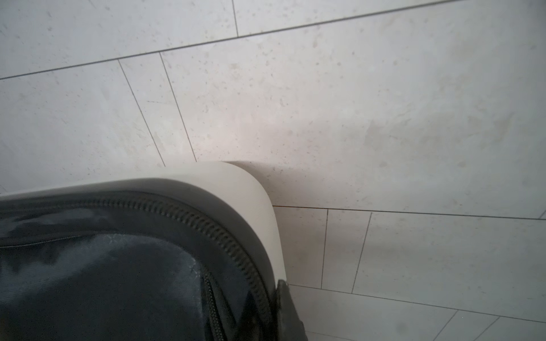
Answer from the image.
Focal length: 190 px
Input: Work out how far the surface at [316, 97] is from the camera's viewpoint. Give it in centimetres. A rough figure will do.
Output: 13
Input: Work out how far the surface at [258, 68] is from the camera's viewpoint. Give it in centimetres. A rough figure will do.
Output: 13
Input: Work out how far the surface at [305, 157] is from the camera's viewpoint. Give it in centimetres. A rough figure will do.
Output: 16
